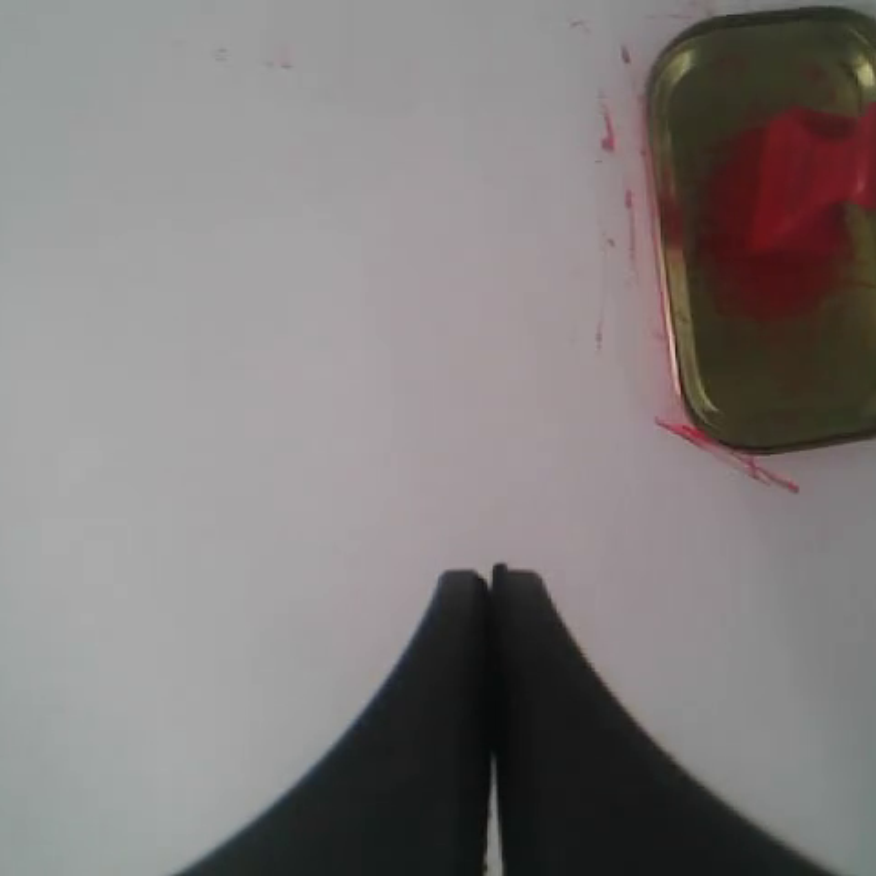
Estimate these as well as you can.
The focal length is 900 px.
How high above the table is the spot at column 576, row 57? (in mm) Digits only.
0
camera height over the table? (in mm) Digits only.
276
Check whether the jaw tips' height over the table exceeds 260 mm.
No
